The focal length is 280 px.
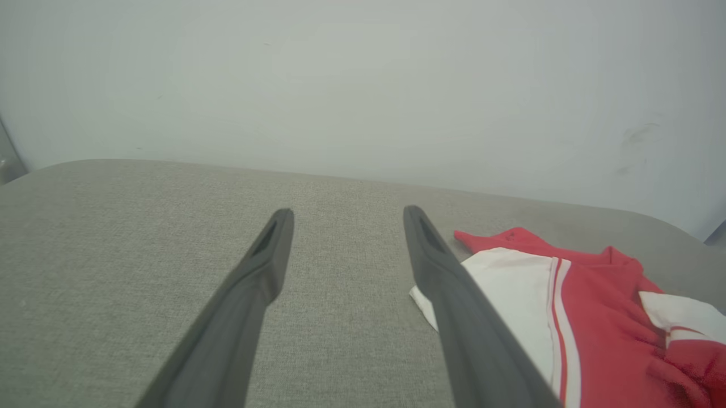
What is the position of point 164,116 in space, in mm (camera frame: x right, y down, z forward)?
(-383, -155, 531)

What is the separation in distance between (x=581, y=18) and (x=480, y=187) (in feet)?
1.230

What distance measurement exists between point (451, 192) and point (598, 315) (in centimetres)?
25.0

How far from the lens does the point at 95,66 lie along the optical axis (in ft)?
1.562

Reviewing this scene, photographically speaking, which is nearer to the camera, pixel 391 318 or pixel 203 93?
pixel 391 318

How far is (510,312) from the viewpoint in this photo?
23.8cm

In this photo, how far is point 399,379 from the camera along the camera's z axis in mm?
184

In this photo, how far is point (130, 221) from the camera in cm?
27.5

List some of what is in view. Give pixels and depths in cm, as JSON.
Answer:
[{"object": "garment", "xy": [590, 317], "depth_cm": 22.5}]

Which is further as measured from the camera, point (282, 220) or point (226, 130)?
point (226, 130)

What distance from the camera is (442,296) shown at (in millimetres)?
72

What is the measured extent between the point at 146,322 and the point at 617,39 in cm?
82.8

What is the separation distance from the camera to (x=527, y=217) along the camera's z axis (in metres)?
0.401

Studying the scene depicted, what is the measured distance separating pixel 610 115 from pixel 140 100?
3.197 feet

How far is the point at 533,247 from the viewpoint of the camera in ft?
0.981

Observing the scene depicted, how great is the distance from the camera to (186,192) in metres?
0.335

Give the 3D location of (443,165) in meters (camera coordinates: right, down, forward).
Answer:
(0.185, -0.069, 0.625)

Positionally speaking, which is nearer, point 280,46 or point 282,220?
point 282,220
